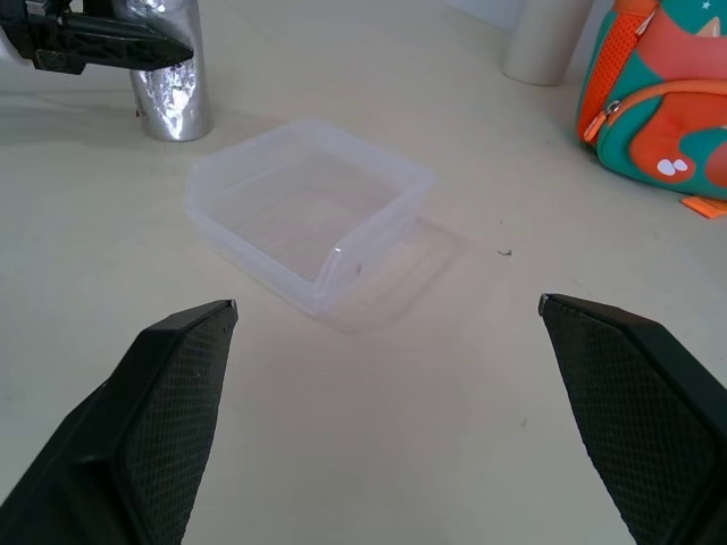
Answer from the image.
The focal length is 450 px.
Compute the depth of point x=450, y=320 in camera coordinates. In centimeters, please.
Roughly 24.2 centimeters.
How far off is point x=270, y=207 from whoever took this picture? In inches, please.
Roughly 11.3 inches.
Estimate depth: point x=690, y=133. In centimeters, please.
Roughly 34.5 centimeters.
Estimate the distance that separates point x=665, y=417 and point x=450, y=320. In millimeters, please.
Roughly 178 millimeters.
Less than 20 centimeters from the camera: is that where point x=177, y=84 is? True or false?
False.
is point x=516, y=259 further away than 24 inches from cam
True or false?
False.
